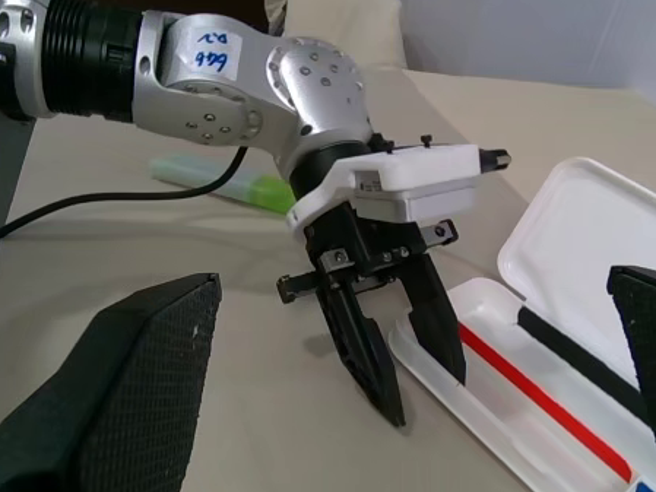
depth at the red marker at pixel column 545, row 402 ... 11.7 inches.
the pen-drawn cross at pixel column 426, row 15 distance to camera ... Pen-drawn cross not found.
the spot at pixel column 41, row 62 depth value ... 10.8 inches.
